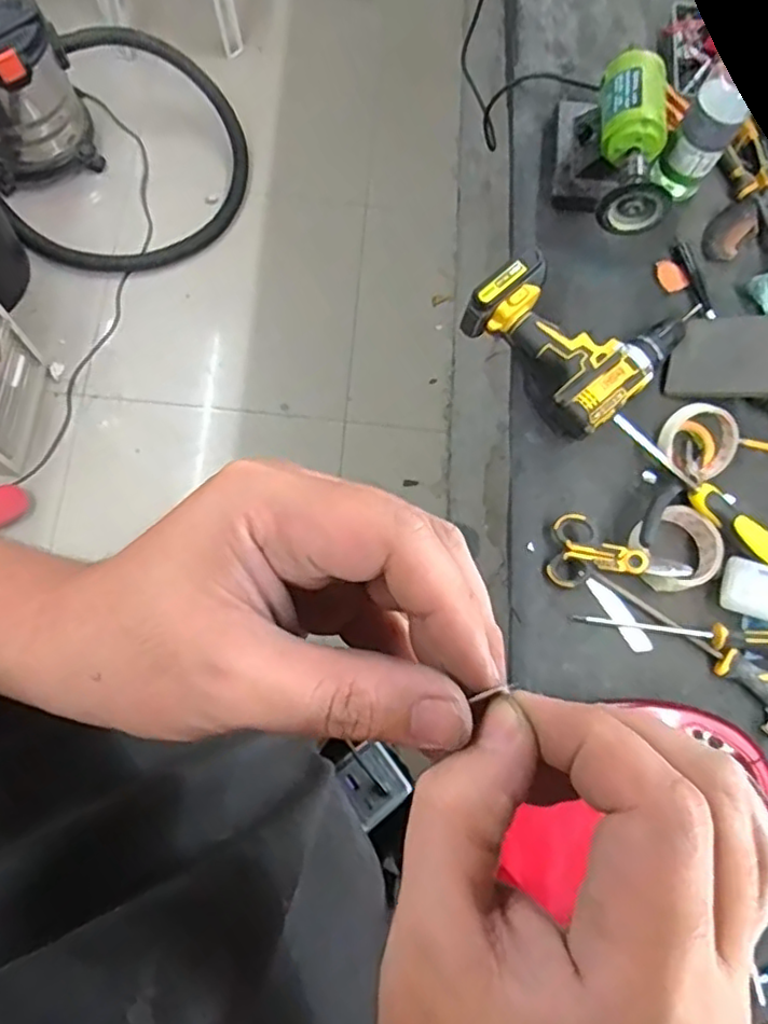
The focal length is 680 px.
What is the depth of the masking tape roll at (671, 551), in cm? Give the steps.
Edges: (640, 577), (723, 544)
True size across the line of sight ≈ 9.7 cm
Size in pixels = √((723 - 640)² + (577 - 544)²) = 89 px
Distance from the camera = focal length × true size / size in pixels = 680 × 9.7 / 89 = 74.1 cm
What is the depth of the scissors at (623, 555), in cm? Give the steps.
Edges: (547, 579), (689, 566)
True size across the line of sight ≈ 15.2 cm
Size in pixels = √((689 - 547)² + (579 - 566)²) = 143 px
Distance from the camera = focal length × true size / size in pixels = 680 × 15.2 / 143 = 72.3 cm
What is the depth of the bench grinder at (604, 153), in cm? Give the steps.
Edges: (628, 49), (634, 235)
True size across the line of sight ≈ 23.0 cm
Size in pixels = √((634 - 628)² + (235 - 49)²) = 186 px
Distance from the camera = focal length × true size / size in pixels = 680 × 23.0 / 186 = 84.1 cm
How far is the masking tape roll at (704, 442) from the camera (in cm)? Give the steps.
Edges: (673, 412), (730, 464)
True size across the line of sight ≈ 8.6 cm
Size in pixels = √((730 - 673)² + (464 - 412)²) = 77 px
Distance from the camera = focal length × true size / size in pixels = 680 × 8.6 / 77 = 75.9 cm
